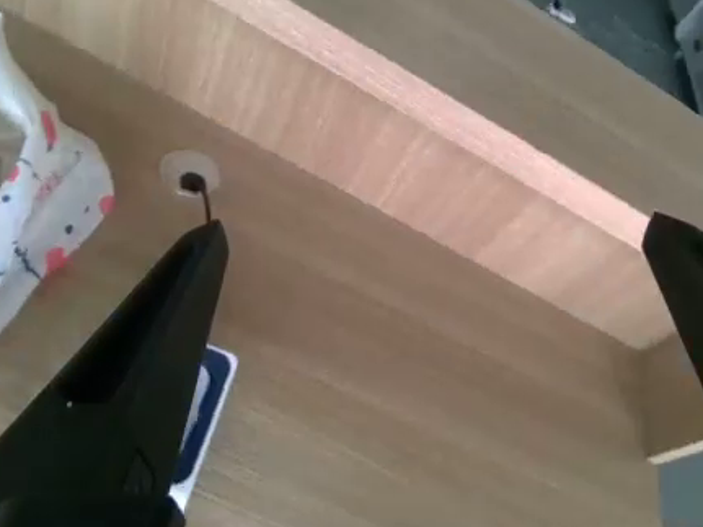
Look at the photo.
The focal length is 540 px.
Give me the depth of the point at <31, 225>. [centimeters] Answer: 41.6 cm.
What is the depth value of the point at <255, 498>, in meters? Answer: 0.384 m.
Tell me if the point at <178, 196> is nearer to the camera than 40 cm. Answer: No.
